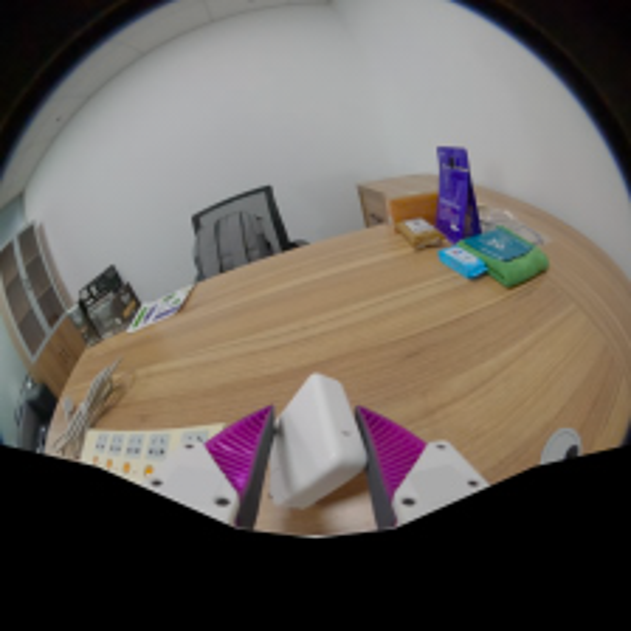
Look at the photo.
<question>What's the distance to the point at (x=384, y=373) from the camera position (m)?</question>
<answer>0.236</answer>
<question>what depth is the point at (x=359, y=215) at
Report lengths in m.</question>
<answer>1.590</answer>
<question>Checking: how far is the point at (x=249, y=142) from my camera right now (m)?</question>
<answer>1.203</answer>
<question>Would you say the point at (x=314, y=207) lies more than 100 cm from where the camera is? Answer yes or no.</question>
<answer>Yes</answer>
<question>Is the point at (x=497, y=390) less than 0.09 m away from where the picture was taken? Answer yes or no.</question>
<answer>No</answer>
